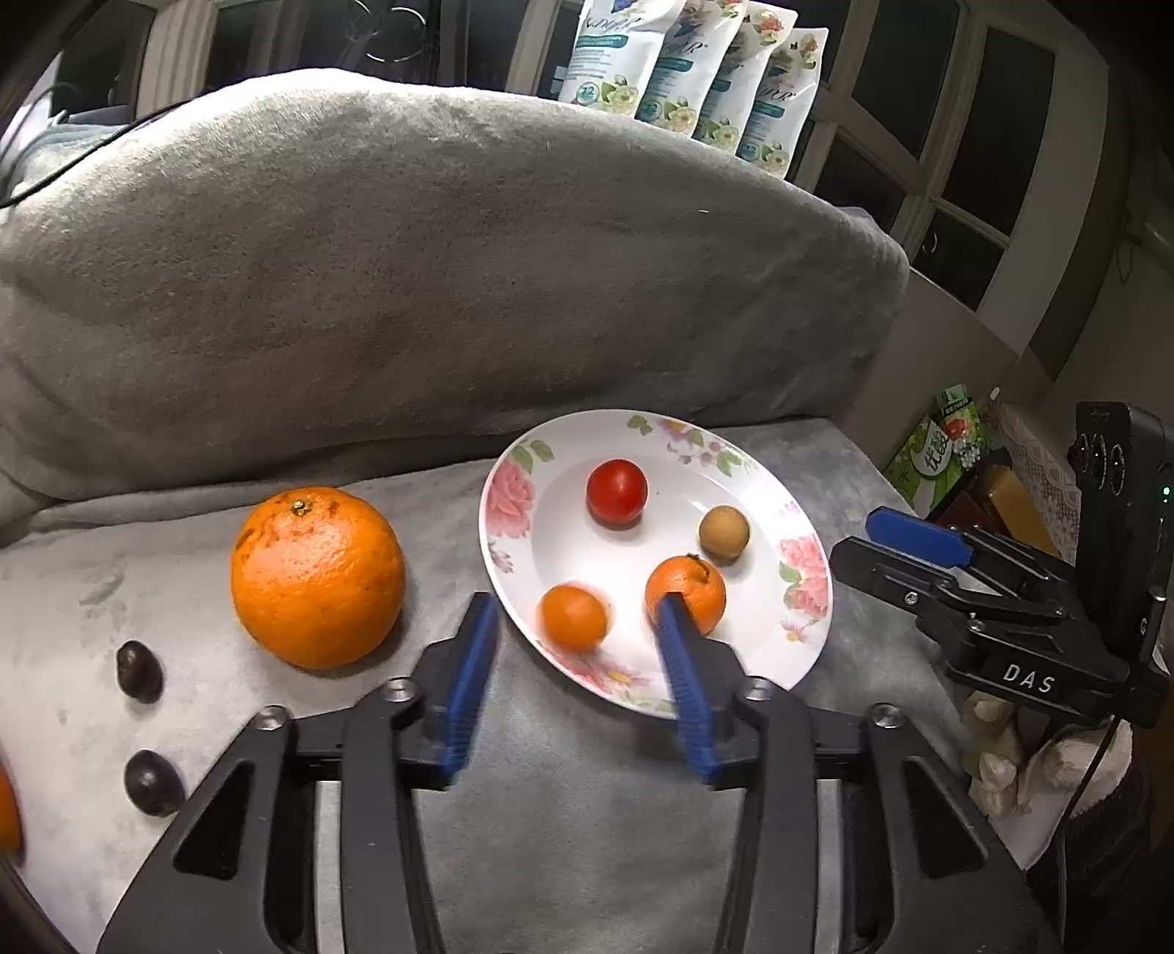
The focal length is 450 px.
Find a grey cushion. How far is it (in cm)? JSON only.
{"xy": [577, 836], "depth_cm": 12.9}
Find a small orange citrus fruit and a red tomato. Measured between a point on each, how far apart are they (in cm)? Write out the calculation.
Small orange citrus fruit: pixel (572, 614), depth ≈ 15.4 cm
Red tomato: pixel (617, 488), depth ≈ 22.3 cm
Gap in the image plane ≈ 4.9 cm
Depth gap = 22.3 - 15.4 = 6.9 cm
Distance = √(gap in the image plane² + depth gap²) = √(4.9² + 6.9²) = 8.5 cm
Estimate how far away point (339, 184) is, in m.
0.117
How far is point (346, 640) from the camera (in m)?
0.135
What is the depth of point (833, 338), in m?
0.316
